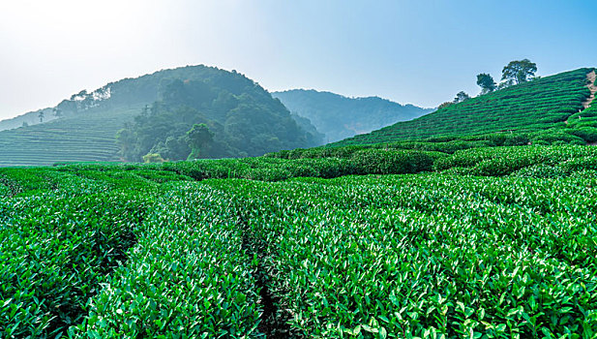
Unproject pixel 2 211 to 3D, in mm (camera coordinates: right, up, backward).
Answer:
(-6983, -993, -5879)

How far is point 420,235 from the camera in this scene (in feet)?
13.4

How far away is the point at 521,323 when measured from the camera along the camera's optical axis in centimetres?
211

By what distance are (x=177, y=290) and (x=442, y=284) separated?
9.53ft

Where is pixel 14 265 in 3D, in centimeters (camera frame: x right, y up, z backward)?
(-372, -126, -327)

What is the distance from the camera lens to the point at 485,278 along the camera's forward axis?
2590mm

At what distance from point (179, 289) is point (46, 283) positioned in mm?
2093

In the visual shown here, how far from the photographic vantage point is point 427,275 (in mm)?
2863

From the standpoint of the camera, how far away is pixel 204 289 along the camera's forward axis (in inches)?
109

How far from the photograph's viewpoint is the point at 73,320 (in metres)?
3.40

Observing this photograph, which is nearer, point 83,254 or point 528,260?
point 528,260

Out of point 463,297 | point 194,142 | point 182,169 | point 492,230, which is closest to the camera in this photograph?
point 463,297

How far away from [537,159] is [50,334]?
49.8 feet

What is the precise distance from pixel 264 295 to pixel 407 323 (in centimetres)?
281

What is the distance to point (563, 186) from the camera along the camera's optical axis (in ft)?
21.0

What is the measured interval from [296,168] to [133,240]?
9.78 m

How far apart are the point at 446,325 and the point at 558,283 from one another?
119cm

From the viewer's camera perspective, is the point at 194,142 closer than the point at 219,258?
No

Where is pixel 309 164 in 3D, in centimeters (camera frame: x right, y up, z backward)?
(65, 33, -1531)

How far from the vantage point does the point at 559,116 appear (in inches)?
1243

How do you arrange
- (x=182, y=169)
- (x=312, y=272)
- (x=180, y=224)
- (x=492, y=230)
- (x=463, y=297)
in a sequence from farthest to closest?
1. (x=182, y=169)
2. (x=180, y=224)
3. (x=492, y=230)
4. (x=312, y=272)
5. (x=463, y=297)

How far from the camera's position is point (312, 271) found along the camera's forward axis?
3098 mm
